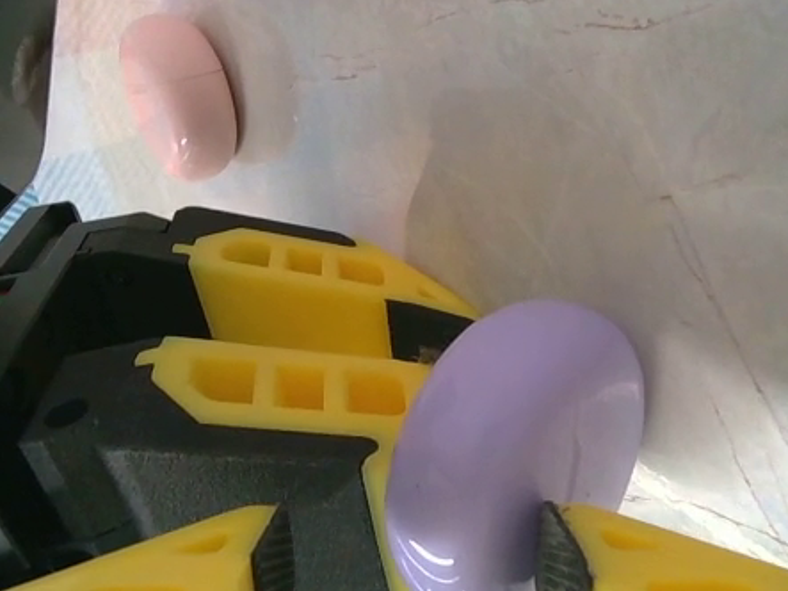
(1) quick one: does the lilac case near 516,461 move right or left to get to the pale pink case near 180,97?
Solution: left
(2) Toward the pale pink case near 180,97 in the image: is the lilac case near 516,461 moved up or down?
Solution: up
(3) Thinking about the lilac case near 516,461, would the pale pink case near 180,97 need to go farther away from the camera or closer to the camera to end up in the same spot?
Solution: closer
